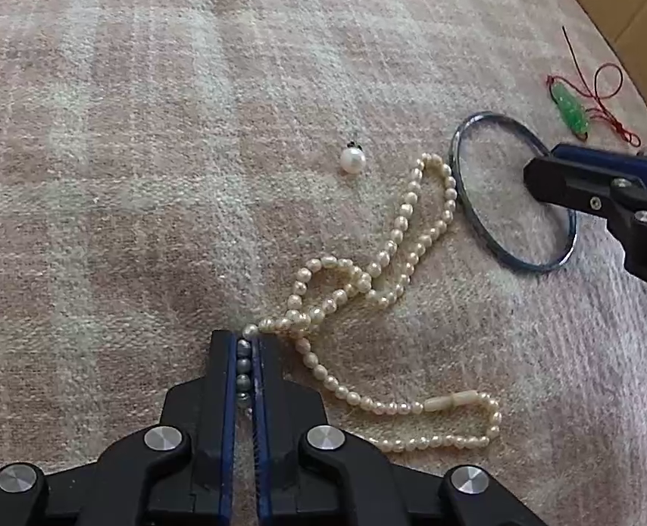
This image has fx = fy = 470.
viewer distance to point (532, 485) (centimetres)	13.6
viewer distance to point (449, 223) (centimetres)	15.7
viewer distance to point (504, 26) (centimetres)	22.0
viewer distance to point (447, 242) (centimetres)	15.5
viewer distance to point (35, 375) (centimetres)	10.2
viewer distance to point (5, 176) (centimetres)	11.3
